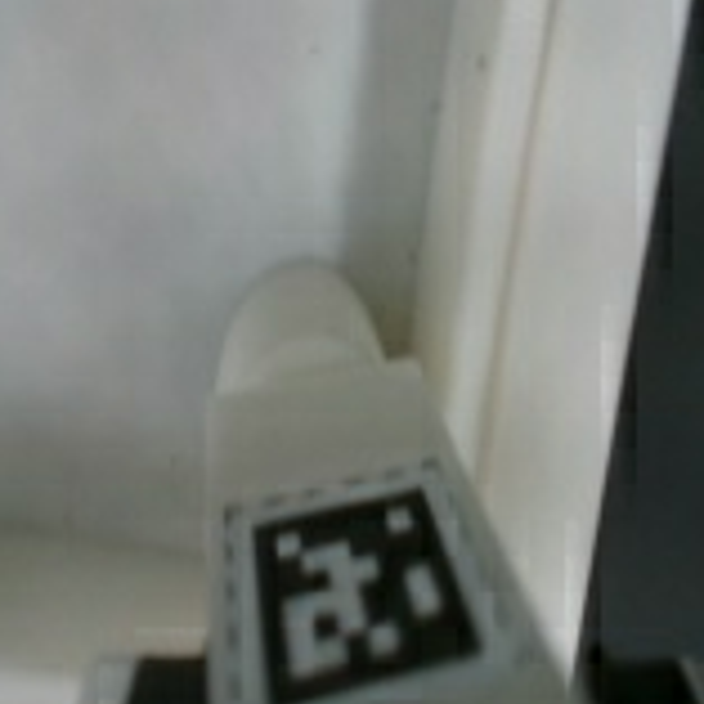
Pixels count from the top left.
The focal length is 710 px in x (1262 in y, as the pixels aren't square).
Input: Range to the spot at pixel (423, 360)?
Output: 127 mm
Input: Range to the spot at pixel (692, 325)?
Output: 147 mm
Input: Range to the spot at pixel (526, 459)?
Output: 116 mm
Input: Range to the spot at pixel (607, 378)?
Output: 115 mm
